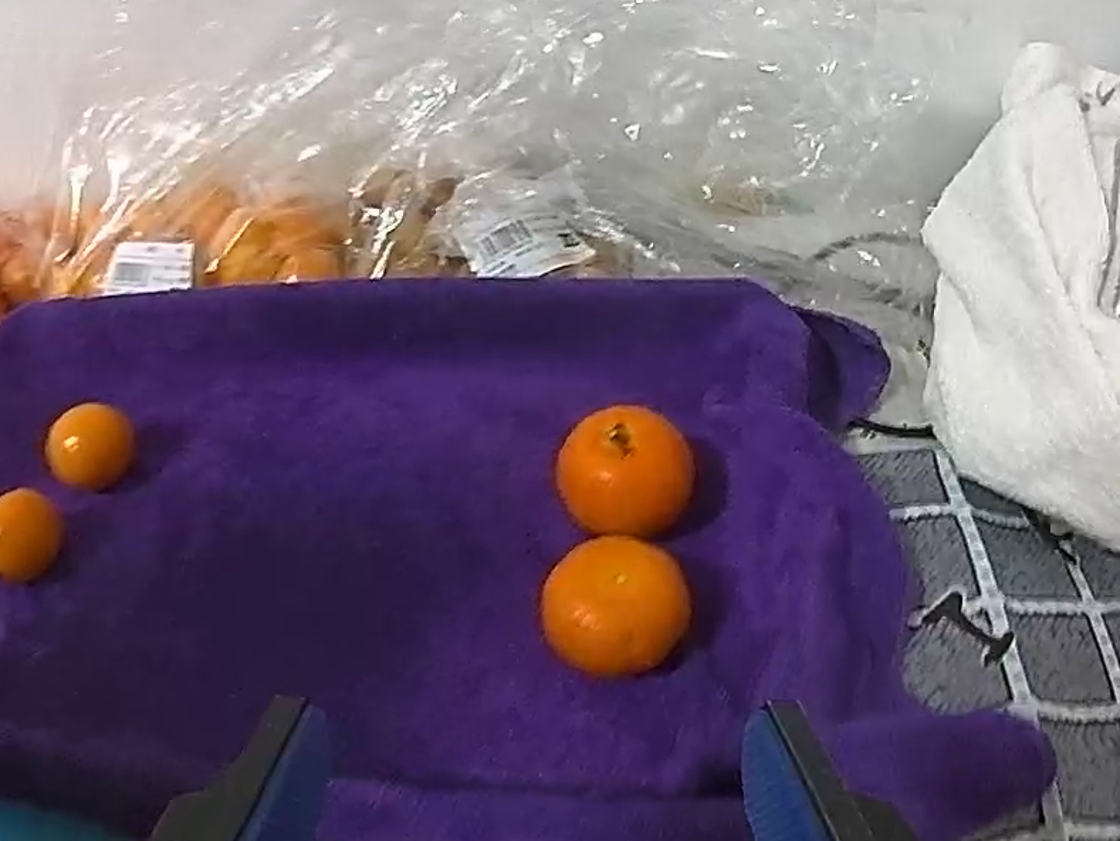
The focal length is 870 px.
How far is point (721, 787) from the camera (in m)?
0.207
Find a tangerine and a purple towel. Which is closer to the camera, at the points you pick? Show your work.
Tangerine: pixel (615, 601), depth ~ 23.0 cm
Purple towel: pixel (339, 517), depth ~ 29.2 cm
Comparison: 23.0 < 29.2
Closer: tangerine
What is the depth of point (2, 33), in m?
0.383
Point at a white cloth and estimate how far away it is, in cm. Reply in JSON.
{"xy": [1088, 389], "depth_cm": 23.1}
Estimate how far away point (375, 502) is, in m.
0.297
